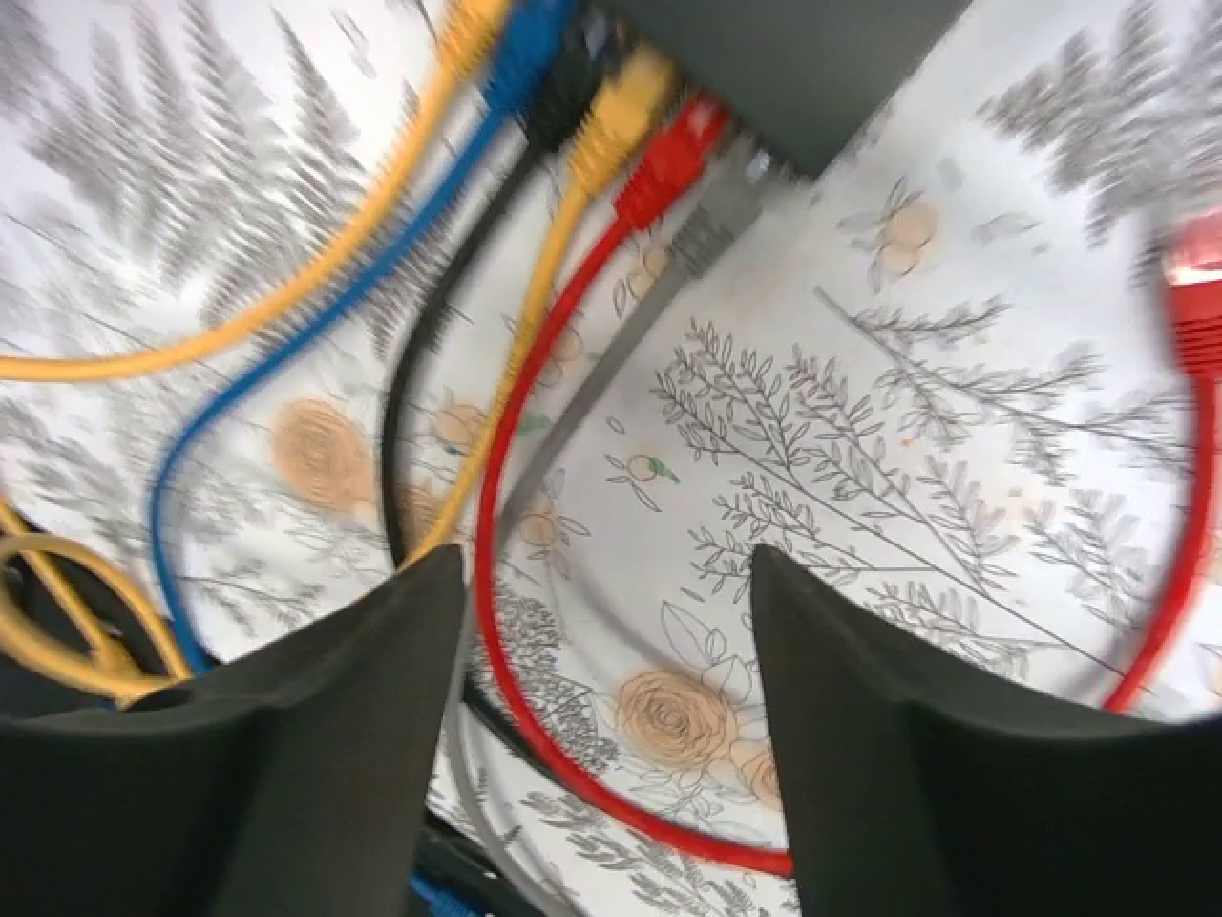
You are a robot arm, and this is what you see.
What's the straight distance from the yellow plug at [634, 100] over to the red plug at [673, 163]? The Euclidean distance from the yellow plug at [634, 100] to the red plug at [673, 163] measures 1.7 cm.
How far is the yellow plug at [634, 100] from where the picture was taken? Relative to the camera, the yellow plug at [634, 100] sits at a depth of 16.9 cm.
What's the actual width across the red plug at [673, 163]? The red plug at [673, 163] measures 1.3 cm across.
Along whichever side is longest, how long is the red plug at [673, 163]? Physically, the red plug at [673, 163] is about 3.3 cm in length.
